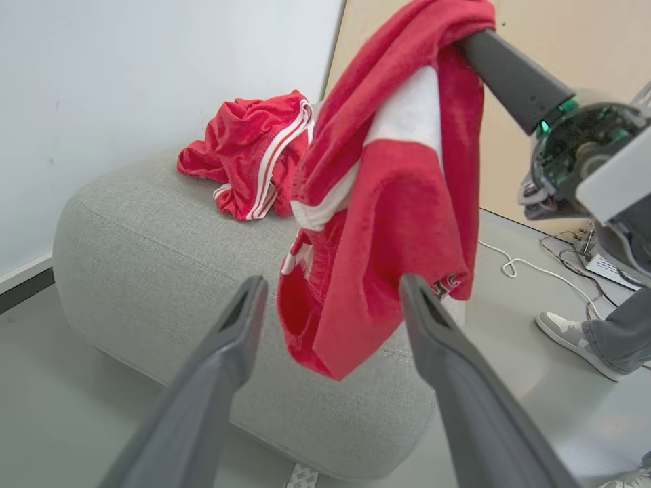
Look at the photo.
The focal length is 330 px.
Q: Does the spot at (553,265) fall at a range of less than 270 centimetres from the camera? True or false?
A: true
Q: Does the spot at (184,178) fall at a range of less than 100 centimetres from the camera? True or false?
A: true
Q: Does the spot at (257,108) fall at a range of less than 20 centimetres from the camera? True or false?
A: false
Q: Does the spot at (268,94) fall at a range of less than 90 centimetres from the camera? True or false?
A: false
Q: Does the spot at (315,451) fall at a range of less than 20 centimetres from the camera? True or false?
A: false
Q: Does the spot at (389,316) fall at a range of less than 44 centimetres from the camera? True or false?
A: true
